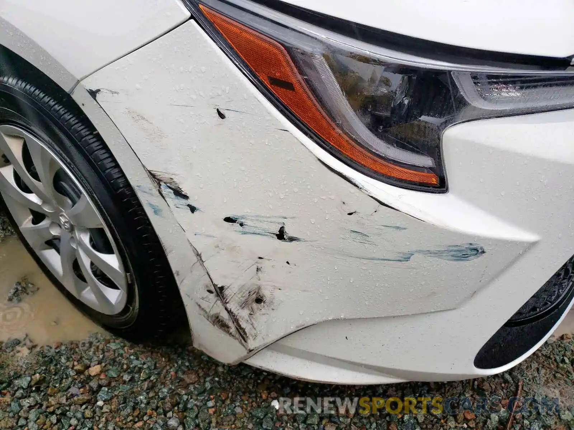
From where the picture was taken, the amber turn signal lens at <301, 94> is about 84.9 centimetres away.
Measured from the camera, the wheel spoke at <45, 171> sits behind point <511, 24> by 33.9 centimetres.
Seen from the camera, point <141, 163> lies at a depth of 96.6 centimetres.
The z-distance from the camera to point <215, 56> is 84.6 centimetres.
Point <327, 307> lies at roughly 96.0 centimetres from the camera.
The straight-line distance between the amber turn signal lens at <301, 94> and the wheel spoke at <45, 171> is 57.8 centimetres.
